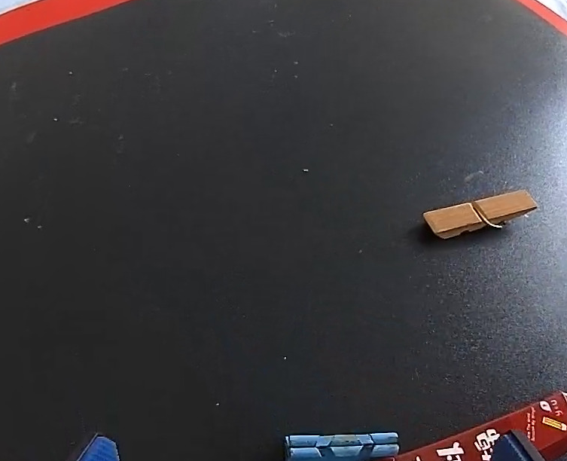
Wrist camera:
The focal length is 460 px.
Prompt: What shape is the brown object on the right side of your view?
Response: Long and narrow

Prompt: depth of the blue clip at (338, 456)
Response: That's 4.6 inches.

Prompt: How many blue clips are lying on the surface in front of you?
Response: One

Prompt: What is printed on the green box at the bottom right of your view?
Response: The box is red, with white characters

